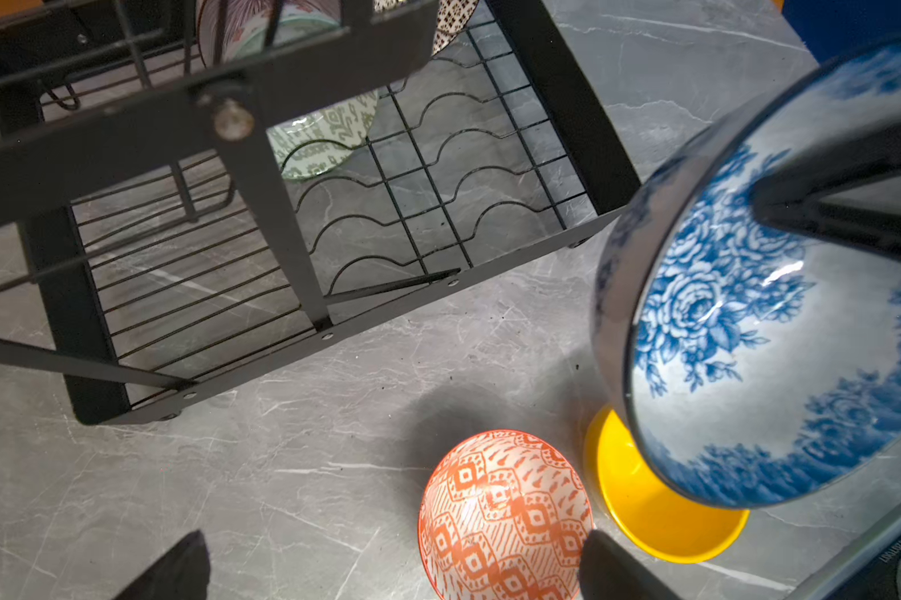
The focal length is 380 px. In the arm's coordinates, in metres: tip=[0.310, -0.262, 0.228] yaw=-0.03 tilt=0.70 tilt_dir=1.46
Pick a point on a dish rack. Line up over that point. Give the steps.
Dish rack: pixel (568, 101)
Going straight down, the gripper lands at: (374, 469)
Offset right in the picture: about 0.155 m
Offset up in the picture: about 0.274 m
Picture right, in the arm's axes = (cos(yaw), sin(yaw)) = (cos(-0.03), sin(-0.03)) = (1.000, -0.030)
Picture up, in the arm's axes = (-sin(yaw), cos(yaw)) = (0.030, 1.000)
Move = offset right * picture right + offset up * picture up = 0.155 * (1.000, -0.030) + 0.274 * (0.030, 1.000) = (0.163, 0.269) m
Goal = tip + move = (0.310, -0.262) + (0.163, 0.269) = (0.473, 0.007) m
Distance to move = sqrt(0.163^2 + 0.269^2) = 0.315 m
Lined up before moving (within 0.02 m)? 0.315 >= 0.02, so no
